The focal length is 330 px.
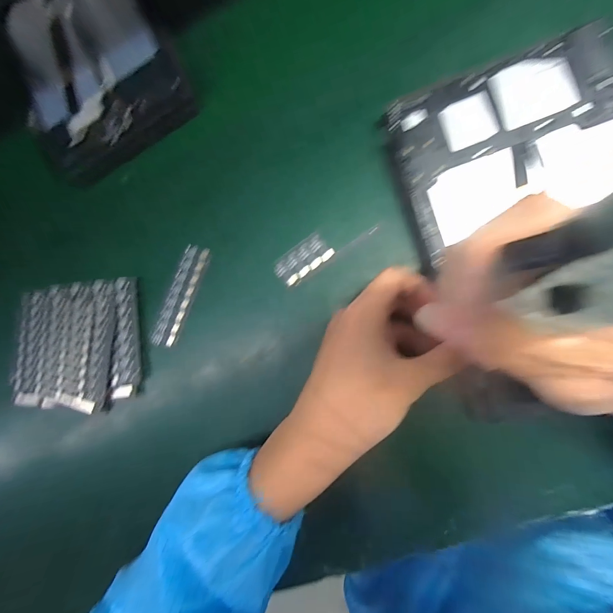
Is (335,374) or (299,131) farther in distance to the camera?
(299,131)

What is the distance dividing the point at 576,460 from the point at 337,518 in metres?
0.206

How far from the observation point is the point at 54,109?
1.050 ft

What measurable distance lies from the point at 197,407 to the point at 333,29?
0.502 metres

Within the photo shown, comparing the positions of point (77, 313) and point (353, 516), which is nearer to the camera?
point (353, 516)

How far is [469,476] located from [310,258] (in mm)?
249

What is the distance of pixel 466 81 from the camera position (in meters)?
0.235

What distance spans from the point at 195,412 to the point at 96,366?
12.5 cm

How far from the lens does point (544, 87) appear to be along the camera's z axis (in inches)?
8.84

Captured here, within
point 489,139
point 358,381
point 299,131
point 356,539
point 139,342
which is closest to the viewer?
point 358,381

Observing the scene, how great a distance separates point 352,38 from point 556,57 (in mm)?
290

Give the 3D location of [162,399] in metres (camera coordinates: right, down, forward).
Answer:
(-0.150, 0.096, 0.338)

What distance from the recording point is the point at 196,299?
30.5 centimetres

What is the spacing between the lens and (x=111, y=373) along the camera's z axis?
0.309 m

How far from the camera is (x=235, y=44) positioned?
0.367 m

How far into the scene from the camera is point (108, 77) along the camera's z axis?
0.300 metres

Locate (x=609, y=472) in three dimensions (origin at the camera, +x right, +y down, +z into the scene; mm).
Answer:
(240, 131, 257)

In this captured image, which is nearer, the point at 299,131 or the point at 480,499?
the point at 480,499

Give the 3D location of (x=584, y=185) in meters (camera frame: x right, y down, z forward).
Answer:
(0.177, -0.077, 0.208)

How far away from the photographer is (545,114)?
8.75 inches

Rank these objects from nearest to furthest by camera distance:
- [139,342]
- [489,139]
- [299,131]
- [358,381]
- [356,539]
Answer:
1. [358,381]
2. [489,139]
3. [356,539]
4. [139,342]
5. [299,131]

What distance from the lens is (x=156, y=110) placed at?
30.0cm

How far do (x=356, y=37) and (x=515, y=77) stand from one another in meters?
0.282
